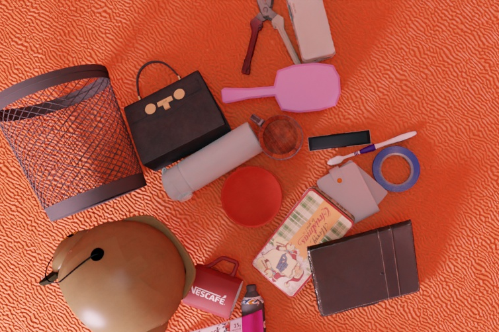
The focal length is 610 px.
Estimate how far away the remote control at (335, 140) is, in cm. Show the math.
Edges: (308, 144), (370, 136)
Physical span across the view: about 12.4 cm
Span in pixels = sqrt((370 - 308)^2 + (144 - 136)^2) = 63 px
Depth = focal length * physical span / span in pixels = 610 * 12.4 / 63 = 120.1 cm
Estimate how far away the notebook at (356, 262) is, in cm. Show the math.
Edges: (312, 281), (415, 255)
Physical span across the view: about 20.8 cm
Span in pixels = sqrt((415 - 312)^2 + (281 - 255)^2) = 106 px
Depth = focal length * physical span / span in pixels = 610 * 20.8 / 106 = 119.7 cm
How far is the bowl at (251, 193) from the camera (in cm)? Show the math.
Edges: (221, 196), (282, 196)
Physical span across the view: about 12.2 cm
Span in pixels = 282 - 221 = 61 px
Depth = focal length * physical span / span in pixels = 610 * 12.2 / 61 = 122.0 cm
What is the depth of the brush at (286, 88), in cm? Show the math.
Edges: (220, 93), (340, 85)
Physical span across the view: about 23.3 cm
Span in pixels = sqrt((340 - 220)^2 + (93 - 85)^2) = 120 px
Depth = focal length * physical span / span in pixels = 610 * 23.3 / 120 = 118.4 cm
